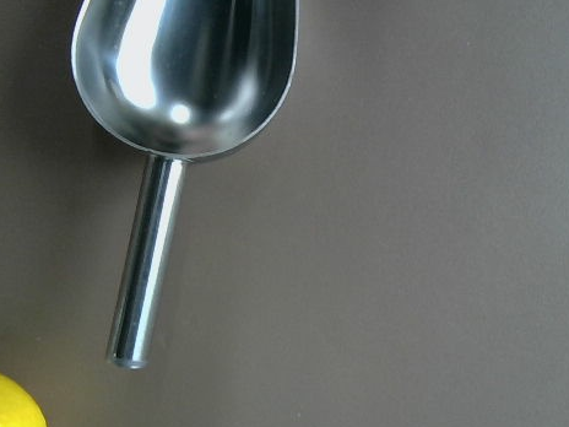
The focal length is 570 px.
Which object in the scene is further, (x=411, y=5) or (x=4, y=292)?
(x=4, y=292)

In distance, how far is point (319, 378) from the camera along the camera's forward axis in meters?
0.307

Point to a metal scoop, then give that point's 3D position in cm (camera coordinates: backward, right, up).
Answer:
(182,61), at (-28.3, -5.0, 7.3)

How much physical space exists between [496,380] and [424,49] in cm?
18.1

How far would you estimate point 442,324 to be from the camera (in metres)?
0.301

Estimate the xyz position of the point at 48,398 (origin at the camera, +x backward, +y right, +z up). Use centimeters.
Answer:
(-31.5, -13.0, -10.2)

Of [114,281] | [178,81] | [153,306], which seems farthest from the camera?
[114,281]

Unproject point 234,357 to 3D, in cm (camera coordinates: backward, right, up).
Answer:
(-30.8, -2.7, -7.9)

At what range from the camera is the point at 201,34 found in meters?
0.283

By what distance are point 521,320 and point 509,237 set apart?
1.82 inches

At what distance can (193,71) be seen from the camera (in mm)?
283

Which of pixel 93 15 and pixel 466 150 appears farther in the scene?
pixel 466 150

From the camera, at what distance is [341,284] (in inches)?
11.90

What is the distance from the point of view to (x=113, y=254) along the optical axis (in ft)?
1.007

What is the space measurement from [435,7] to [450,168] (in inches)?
3.20

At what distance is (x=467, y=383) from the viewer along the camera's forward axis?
0.303m

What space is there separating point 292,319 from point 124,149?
12.6 cm

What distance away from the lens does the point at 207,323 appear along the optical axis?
1.009ft
